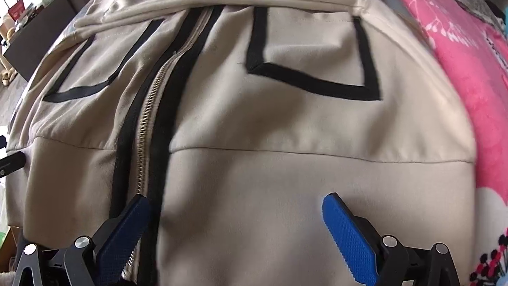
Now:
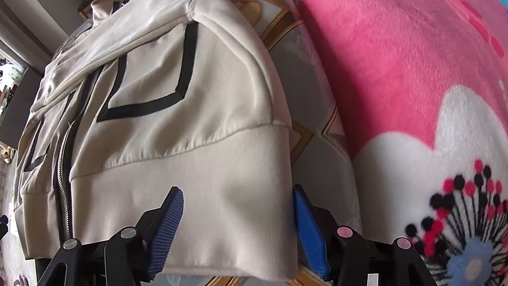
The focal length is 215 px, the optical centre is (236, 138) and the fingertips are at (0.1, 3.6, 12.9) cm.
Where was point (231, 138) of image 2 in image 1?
[448, 165]
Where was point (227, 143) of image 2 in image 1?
[443, 169]
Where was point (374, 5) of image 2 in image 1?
[489, 88]
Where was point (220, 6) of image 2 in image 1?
[400, 23]
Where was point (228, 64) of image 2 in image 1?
[415, 84]
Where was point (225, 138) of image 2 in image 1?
[442, 162]
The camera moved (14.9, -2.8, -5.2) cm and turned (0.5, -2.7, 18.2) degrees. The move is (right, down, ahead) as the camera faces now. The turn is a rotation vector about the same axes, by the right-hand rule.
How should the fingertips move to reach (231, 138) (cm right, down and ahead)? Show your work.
Match in image 1: (448, 165)
Lens distortion: too large to triangulate
Depth by eye ≈ 14.4 cm
Right of the camera = (x - centre x) × depth / focal length = (231 - 236) × 14.4 / 215 = -0.3 cm
Down from the camera = (y - centre y) × depth / focal length = (138 - 138) × 14.4 / 215 = 0.0 cm
From the fingertips = (right, down, depth) - fingertips = (-0.3, 0.0, 14.4) - (0.1, 3.6, 12.9) = (-0.4, -3.6, 1.5) cm
If I closed now, would that point be between the fingertips? no
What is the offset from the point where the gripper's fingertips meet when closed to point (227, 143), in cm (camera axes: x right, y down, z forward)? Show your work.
Match in image 1: (443, 169)
Lens distortion: too large to triangulate
Depth by eye ≈ 14.5 cm
Right of the camera = (x - centre x) × depth / focal length = (227 - 236) × 14.5 / 215 = -0.6 cm
Down from the camera = (y - centre y) × depth / focal length = (143 - 138) × 14.5 / 215 = 0.3 cm
From the fingertips = (right, down, depth) - fingertips = (-0.6, 0.3, 14.5) - (0.1, 3.6, 12.9) = (-0.7, -3.3, 1.6) cm
If I closed now, would that point be between the fingertips? no
